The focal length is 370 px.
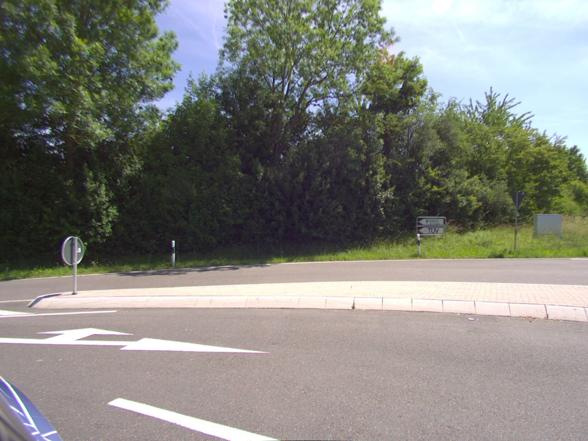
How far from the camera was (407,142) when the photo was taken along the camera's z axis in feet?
78.2

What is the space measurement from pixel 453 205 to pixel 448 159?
2.68m

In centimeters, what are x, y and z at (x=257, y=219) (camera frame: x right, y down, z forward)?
(-180, -7, 1839)

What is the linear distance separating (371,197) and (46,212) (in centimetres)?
1477

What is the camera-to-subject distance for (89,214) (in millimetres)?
16070

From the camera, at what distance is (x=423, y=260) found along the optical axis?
14836mm

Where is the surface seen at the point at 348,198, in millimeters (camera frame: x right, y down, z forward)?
(2820, -1097, 18713)

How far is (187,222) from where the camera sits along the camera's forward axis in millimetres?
17407

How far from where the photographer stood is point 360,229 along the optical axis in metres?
19.0

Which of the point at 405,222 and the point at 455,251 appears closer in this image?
the point at 455,251

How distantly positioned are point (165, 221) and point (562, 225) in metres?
19.8

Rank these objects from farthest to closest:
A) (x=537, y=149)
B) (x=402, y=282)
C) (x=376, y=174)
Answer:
(x=537, y=149) → (x=376, y=174) → (x=402, y=282)

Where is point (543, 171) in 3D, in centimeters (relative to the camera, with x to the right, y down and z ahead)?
(1742, -332, 2480)

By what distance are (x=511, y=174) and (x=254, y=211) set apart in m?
18.1

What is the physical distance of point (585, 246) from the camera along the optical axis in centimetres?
1747

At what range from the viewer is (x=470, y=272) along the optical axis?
35.9ft

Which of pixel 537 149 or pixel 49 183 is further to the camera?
pixel 537 149

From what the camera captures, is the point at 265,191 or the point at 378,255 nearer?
the point at 378,255

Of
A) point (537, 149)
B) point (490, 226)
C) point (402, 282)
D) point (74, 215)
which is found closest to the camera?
point (402, 282)

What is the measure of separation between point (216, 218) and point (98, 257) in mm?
5207

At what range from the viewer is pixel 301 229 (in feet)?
58.2

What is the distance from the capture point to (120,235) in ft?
53.6

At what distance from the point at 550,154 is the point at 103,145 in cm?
2821
